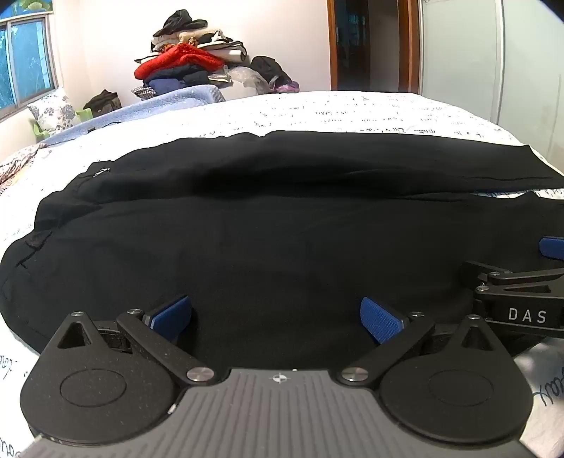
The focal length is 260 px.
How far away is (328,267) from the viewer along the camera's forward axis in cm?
15.8

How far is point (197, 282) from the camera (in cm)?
15.6

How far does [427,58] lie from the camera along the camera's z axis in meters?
1.064

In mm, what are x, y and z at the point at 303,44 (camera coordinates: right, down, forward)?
(229, -1834, 2025)

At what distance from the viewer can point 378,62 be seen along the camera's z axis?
118.15 inches

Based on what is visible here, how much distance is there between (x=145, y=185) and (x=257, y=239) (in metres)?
0.146

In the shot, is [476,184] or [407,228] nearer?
[407,228]

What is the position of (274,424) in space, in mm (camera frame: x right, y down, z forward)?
(-1, 38, 44)

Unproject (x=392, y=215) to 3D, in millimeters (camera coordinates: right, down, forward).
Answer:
(89, -17, 193)

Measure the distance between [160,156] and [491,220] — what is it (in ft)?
1.206

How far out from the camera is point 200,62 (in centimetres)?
161.6

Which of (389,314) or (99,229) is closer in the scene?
(389,314)

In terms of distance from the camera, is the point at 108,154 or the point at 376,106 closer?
the point at 108,154

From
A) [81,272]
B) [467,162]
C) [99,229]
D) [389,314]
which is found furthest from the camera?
[467,162]

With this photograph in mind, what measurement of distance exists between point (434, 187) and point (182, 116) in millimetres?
591

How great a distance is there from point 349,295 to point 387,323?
40 millimetres

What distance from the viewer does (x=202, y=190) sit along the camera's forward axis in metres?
0.238

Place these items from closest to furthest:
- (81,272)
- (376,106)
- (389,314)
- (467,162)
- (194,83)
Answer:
(389,314)
(81,272)
(467,162)
(376,106)
(194,83)

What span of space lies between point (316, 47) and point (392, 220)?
8.545 feet

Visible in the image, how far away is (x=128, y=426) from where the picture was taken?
3.7 centimetres

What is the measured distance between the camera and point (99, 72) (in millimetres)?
2003

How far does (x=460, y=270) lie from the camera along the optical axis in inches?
5.54

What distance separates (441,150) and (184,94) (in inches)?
44.26
